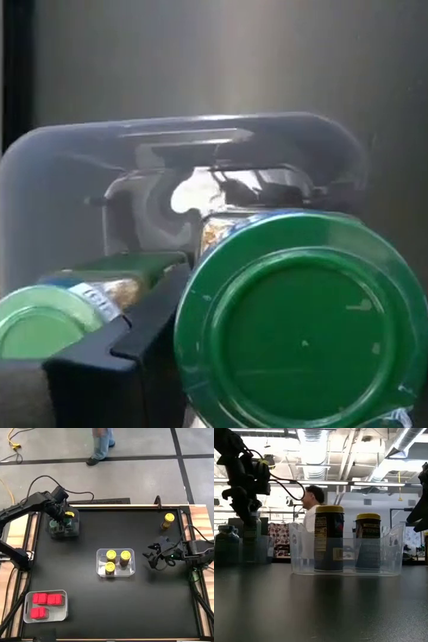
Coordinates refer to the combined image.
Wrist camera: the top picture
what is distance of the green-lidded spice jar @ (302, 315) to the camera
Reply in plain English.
In this image, the depth of the green-lidded spice jar @ (302, 315) is roughly 2.5in.
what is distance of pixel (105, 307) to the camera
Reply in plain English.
In this image, the depth of pixel (105, 307) is roughly 4.9in.
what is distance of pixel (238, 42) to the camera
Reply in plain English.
In this image, the depth of pixel (238, 42) is roughly 8.7in.
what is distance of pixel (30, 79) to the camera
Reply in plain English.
In this image, the depth of pixel (30, 79) is roughly 9.5in.
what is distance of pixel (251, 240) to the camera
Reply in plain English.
In this image, the depth of pixel (251, 240) is roughly 2.6in.
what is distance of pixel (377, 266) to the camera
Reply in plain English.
In this image, the depth of pixel (377, 266) is roughly 2.4in.
